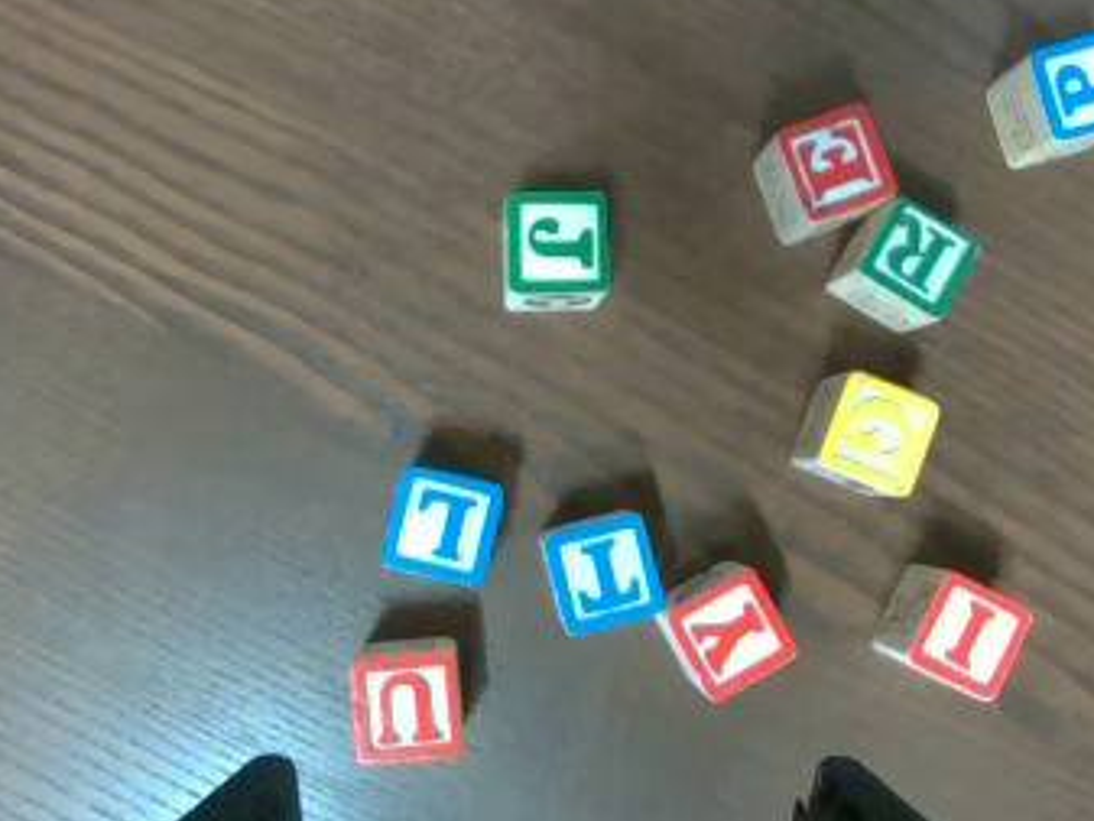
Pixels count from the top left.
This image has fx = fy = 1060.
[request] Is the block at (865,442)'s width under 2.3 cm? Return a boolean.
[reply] false
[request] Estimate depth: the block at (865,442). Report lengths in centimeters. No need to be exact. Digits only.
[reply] 31
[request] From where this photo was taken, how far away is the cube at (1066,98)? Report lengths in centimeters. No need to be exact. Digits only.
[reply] 32
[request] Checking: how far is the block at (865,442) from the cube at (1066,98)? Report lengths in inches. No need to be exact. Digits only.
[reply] 5
